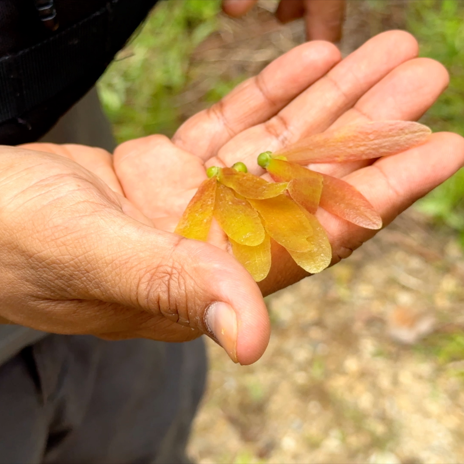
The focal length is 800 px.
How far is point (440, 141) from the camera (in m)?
0.261
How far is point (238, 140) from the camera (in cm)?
29.7
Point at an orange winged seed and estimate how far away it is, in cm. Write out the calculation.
Location: (356, 142)
Opposite edges: (273, 155), (430, 130)
Size in the image = √((430 - 273)² + (155 - 130)²) = 159 px
True size ≈ 5.4 cm
Distance = focal length · true size / size in the image = 800 · 5.4 / 159 = 27.2 cm
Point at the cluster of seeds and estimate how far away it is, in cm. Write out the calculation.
Location: (293, 195)
Opposite edges: (187, 237), (429, 130)
Size in the image = √((429 - 187)² + (237 - 130)²) = 265 px
True size ≈ 8.4 cm
Distance = focal length · true size / size in the image = 800 · 8.4 / 265 = 25.4 cm
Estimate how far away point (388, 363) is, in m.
0.399
